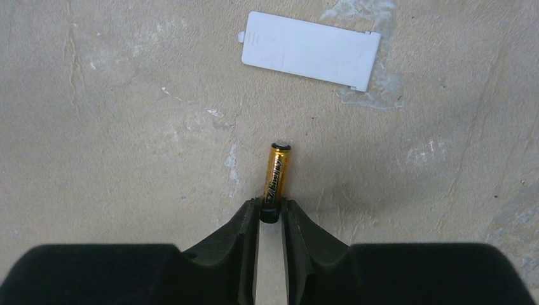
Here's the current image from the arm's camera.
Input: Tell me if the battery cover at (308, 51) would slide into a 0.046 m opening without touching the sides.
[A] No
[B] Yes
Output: B
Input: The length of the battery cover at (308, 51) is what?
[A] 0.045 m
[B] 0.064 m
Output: B
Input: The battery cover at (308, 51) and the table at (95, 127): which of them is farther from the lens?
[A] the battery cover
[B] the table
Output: B
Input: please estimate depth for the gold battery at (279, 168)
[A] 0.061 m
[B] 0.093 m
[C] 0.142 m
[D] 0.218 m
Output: C
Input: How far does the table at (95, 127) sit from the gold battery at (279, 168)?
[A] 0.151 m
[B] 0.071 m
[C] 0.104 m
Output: C
